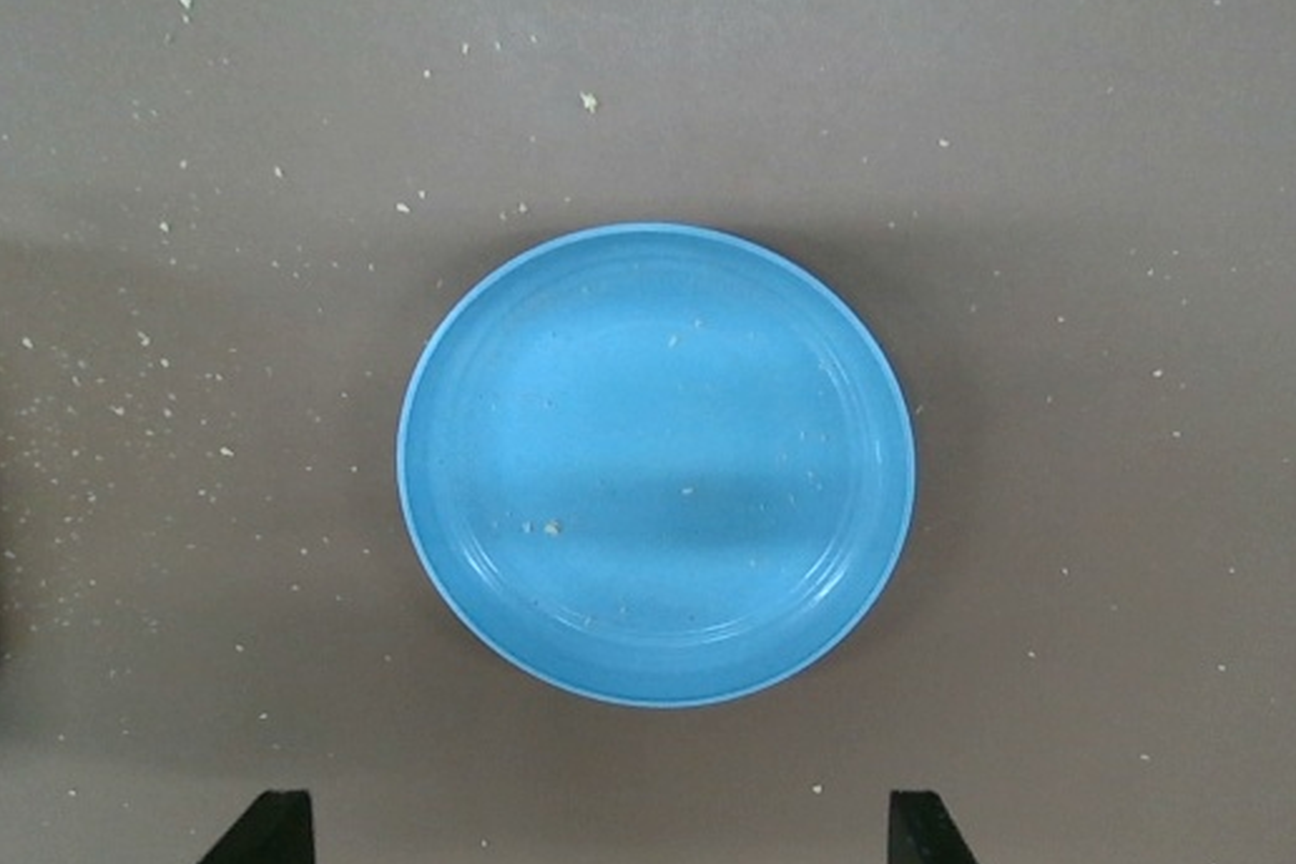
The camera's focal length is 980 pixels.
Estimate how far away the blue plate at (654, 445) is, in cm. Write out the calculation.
Physical size ≈ 19.8 cm
Edge pixels: (400, 464), (912, 464)
Apparent size = 912 - 400 = 512 px
Depth = focal length * physical size / apparent size = 980 * 19.8 / 512 = 37.9 cm
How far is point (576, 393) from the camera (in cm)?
38.3
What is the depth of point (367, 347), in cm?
38.7
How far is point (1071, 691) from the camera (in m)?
0.428
